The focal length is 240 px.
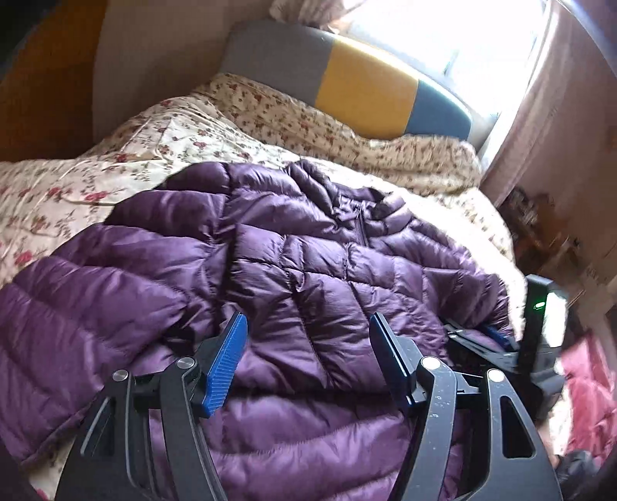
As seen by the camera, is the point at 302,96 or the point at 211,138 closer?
the point at 211,138

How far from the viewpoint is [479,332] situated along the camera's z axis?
0.879ft

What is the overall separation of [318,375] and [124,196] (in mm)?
277

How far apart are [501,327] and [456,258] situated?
0.141 metres

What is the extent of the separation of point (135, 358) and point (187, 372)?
8.0 centimetres

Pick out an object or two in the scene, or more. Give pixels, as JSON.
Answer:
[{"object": "pink cloth", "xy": [586, 389]}]

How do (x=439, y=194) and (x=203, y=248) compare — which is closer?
(x=203, y=248)

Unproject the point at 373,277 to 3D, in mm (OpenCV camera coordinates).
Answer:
(61, 18, 219)

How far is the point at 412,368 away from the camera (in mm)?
71

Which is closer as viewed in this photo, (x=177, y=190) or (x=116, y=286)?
(x=116, y=286)

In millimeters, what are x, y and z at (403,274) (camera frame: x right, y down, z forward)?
(105, 18, 247)

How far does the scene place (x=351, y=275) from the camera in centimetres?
21.1

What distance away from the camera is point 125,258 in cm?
13.5

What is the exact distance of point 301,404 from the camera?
12.9 cm

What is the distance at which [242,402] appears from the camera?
0.117 meters

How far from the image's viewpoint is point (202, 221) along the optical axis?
0.184 meters

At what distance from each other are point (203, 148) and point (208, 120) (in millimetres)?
161

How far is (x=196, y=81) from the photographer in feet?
2.230
